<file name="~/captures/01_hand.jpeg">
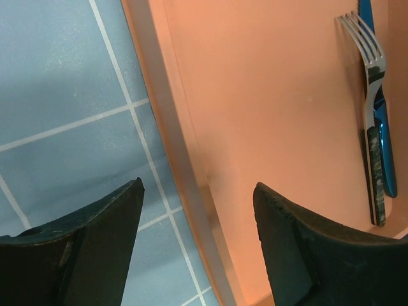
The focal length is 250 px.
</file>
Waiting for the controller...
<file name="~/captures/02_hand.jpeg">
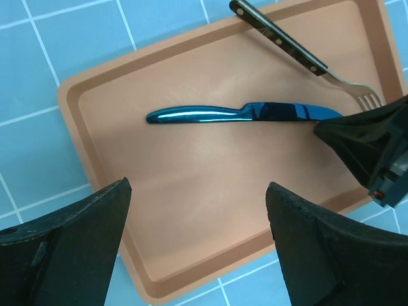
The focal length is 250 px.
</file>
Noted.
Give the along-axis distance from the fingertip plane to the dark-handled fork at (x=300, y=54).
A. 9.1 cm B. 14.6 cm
B.
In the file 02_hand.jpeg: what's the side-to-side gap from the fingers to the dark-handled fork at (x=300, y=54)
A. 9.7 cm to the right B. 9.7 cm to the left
A.
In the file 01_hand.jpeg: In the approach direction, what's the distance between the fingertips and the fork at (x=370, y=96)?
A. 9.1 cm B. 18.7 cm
A.
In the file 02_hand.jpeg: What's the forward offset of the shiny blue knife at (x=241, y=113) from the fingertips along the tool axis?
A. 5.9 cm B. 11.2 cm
B.
